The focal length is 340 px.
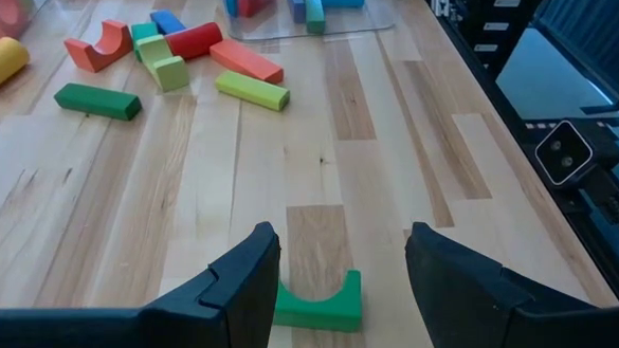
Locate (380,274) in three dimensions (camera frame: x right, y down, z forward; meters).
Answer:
(0.050, 0.071, 0.241)

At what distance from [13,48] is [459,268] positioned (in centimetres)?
46.6

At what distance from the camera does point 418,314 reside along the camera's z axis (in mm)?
224

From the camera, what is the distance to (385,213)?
27.6 centimetres

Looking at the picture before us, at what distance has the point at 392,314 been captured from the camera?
223mm

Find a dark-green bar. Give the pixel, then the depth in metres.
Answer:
(98,101), 0.325 metres

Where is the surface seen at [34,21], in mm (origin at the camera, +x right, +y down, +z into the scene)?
(-349, -193, 435)

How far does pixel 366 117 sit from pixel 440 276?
0.282 metres

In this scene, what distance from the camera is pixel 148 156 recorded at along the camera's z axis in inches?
11.90

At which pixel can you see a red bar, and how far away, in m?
[246, 61], 0.376 m

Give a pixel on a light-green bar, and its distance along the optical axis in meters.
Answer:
(251, 91), 0.347 meters

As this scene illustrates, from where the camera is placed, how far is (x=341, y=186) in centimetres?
29.1

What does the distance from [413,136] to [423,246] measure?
263mm

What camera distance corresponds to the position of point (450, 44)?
0.454 meters

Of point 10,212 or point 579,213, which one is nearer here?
point 10,212

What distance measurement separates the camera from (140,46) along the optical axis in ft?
1.190

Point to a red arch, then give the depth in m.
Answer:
(98, 47), 0.381 m

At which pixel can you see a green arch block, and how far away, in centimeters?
(317, 305), 19.6 centimeters

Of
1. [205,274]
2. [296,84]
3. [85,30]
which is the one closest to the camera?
[205,274]

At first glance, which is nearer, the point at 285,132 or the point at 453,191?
the point at 453,191

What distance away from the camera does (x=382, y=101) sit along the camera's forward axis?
36.9 cm

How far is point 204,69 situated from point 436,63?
0.908 ft
